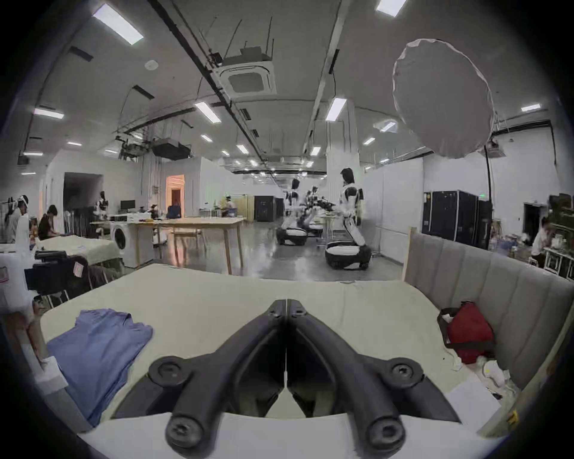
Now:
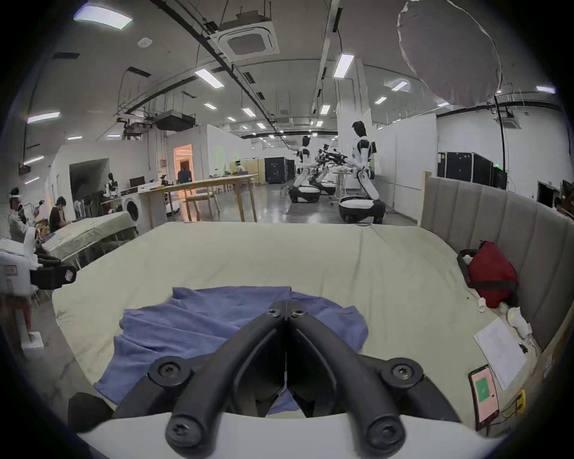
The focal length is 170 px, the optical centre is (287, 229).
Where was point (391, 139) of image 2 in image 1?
[379, 181]
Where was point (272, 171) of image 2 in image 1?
[261, 210]
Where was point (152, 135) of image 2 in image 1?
[148, 160]
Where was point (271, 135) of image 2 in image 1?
[262, 172]
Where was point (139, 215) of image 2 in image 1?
[126, 245]
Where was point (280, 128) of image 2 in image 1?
[272, 165]
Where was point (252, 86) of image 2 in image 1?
[247, 123]
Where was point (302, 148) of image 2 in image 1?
[291, 191]
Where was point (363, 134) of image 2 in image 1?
[351, 180]
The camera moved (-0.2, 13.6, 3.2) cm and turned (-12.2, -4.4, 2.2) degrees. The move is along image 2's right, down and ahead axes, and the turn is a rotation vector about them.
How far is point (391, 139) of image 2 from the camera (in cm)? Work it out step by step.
Match in image 1: (379, 181)
Lens distortion: too large to triangulate
Estimated depth ≈ 253.9 cm
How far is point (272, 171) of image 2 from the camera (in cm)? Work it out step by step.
Match in image 1: (261, 210)
Lens distortion: small
With the camera's turn undone = (261, 210) rotated by (12.2, 4.4, -2.2) degrees = (272, 173)
Shift in y = 173 - 171 = 2 px, too small to triangulate
Estimated depth ≈ 779.1 cm
